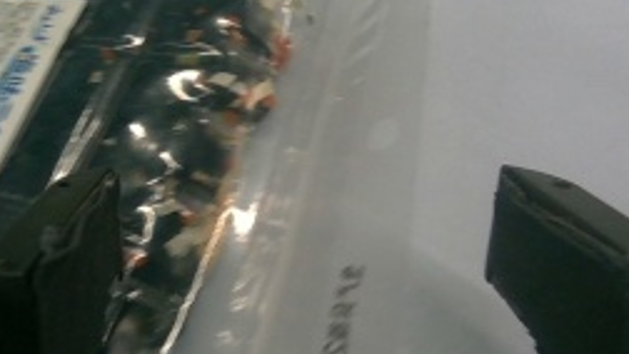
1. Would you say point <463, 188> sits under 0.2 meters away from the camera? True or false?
true
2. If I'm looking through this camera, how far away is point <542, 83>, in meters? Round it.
0.16 meters
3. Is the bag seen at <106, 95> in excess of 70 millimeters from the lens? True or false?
true
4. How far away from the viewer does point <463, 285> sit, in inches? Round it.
5 inches
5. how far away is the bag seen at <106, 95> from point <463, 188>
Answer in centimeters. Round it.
10 centimeters
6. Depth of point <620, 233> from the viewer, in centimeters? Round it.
7 centimeters
